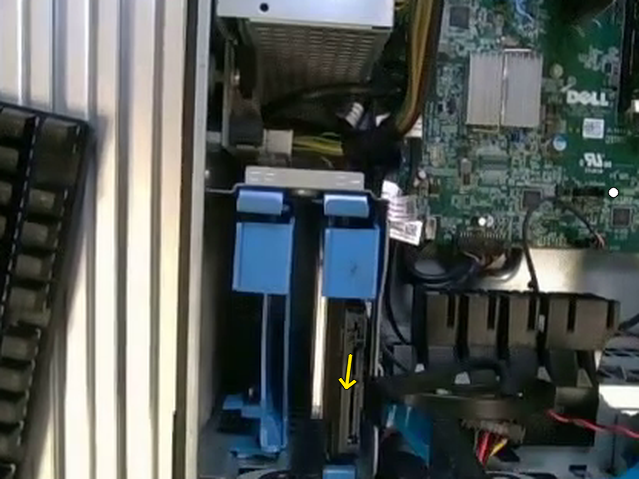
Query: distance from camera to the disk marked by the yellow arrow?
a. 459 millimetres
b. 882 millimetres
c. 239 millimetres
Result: c
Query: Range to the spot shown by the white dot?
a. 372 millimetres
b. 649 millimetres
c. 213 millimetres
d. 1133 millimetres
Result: a
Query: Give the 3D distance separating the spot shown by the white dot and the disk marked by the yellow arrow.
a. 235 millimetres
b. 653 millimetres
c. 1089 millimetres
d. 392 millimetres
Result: a
